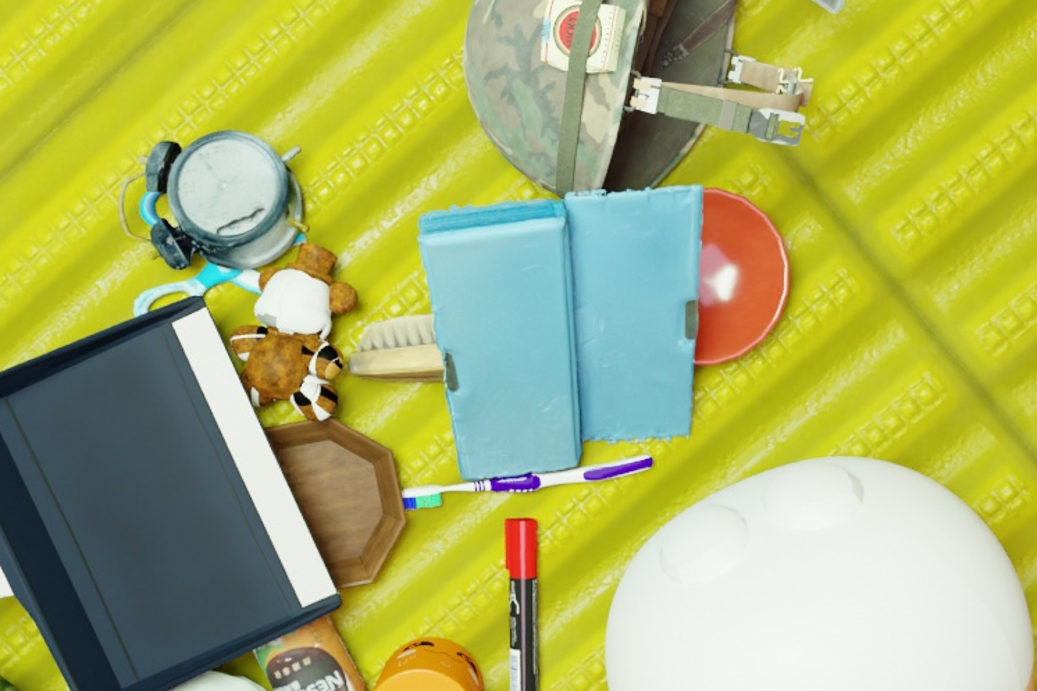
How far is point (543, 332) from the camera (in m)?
0.815
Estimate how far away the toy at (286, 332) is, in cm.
88.6
